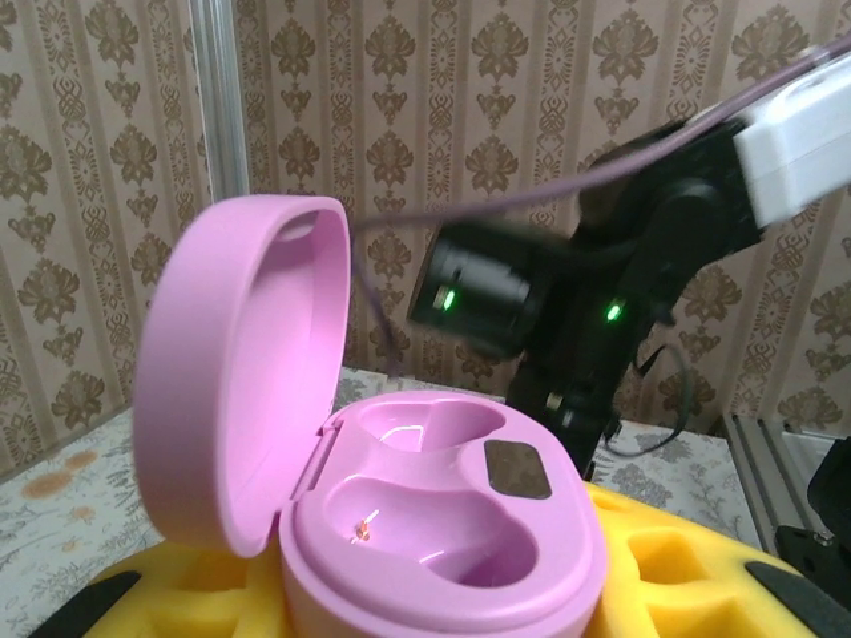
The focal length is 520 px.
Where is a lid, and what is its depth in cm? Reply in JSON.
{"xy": [226, 395], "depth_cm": 4.7}
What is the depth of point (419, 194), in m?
0.706
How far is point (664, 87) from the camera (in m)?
0.571
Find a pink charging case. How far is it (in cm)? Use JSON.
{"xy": [430, 512], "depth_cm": 6.6}
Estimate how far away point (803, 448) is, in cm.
59.8
